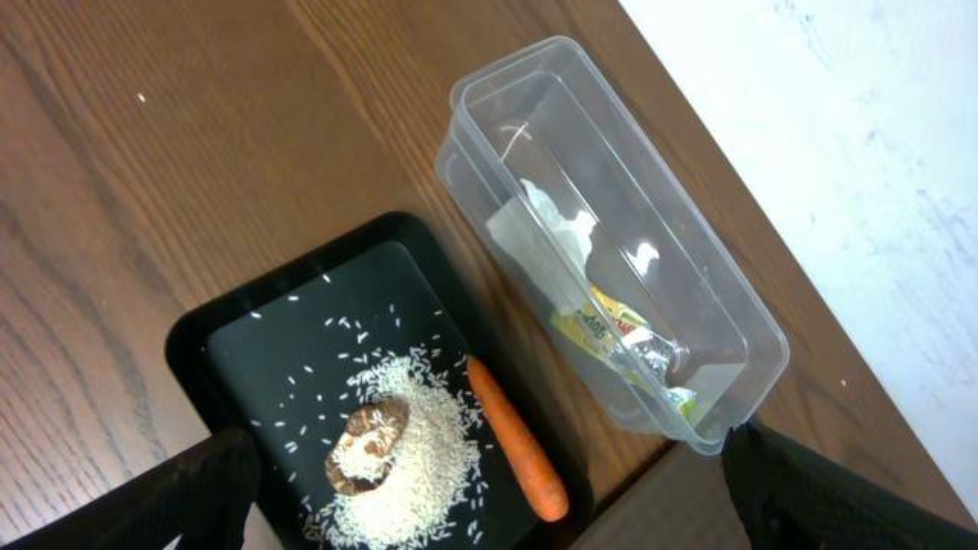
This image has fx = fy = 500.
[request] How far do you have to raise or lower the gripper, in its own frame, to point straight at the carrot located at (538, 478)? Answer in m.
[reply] 0.22 m down
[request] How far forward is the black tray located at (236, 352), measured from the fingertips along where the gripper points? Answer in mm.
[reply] 211 mm
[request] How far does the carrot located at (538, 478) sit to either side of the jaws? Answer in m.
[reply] 0.03 m right
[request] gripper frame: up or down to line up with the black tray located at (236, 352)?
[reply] down
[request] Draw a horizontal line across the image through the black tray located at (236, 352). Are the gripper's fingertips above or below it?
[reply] below
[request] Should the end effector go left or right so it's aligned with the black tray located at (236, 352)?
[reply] left
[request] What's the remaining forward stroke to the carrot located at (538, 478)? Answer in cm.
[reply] 19 cm
